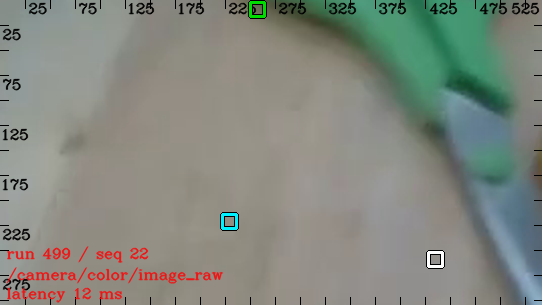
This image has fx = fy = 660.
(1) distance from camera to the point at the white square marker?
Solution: 145 mm
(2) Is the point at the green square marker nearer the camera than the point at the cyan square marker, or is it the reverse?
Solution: the point at the cyan square marker
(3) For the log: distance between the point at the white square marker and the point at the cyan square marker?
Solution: 48 mm
